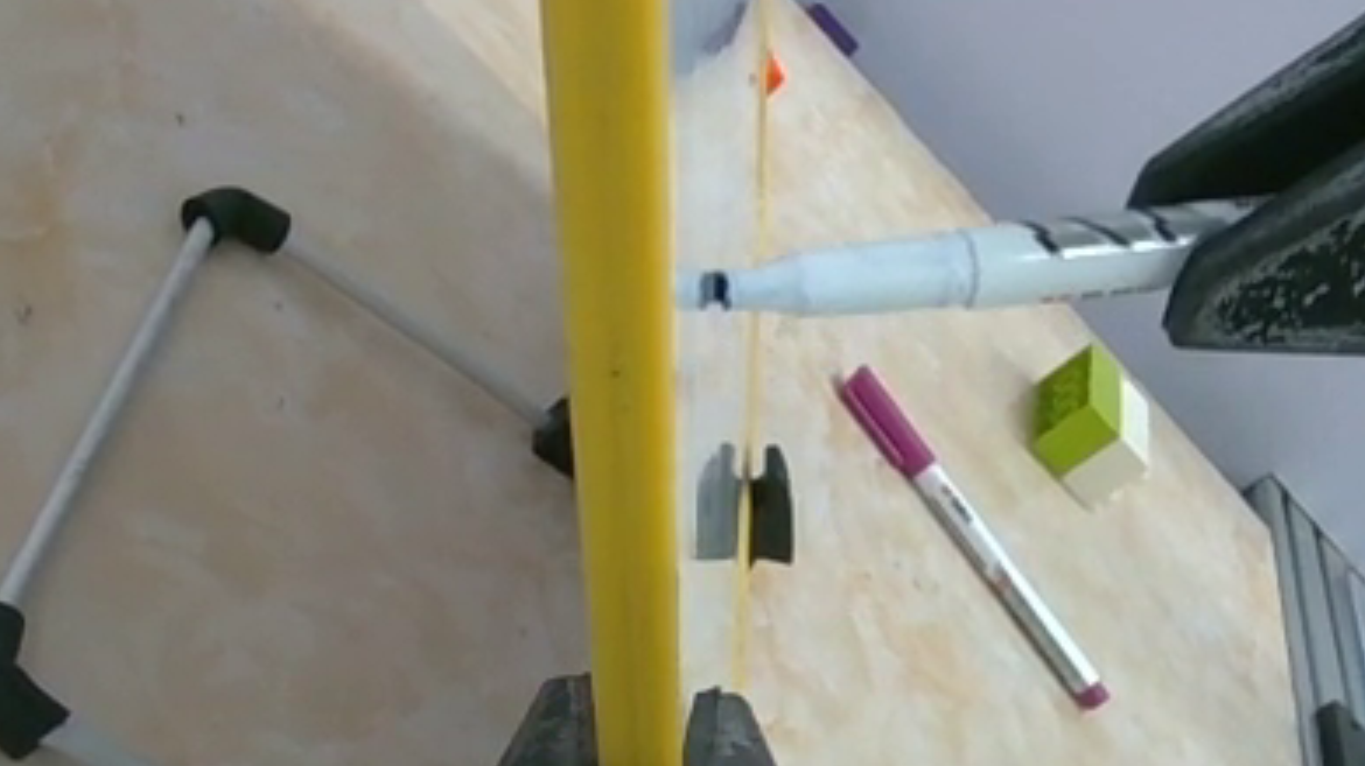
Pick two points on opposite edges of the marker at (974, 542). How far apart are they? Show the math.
Real size ≈ 14.1 cm
Opposite edges: (851, 379), (1098, 705)
Size in pixels = √((1098 - 851)² + (705 - 379)²) = 409 px
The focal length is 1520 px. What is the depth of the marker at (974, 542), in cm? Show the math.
Distance from the camera = focal length · real size / size in pixels = 1520 · 14.1 / 409 = 52.4 cm
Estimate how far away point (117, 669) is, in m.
0.255
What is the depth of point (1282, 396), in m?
0.855
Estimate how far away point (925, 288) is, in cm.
18.0
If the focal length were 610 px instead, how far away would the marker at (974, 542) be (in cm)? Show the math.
Distance from the camera = focal length · real size / size in pixels = 610 · 14.1 / 409 = 21.0 cm
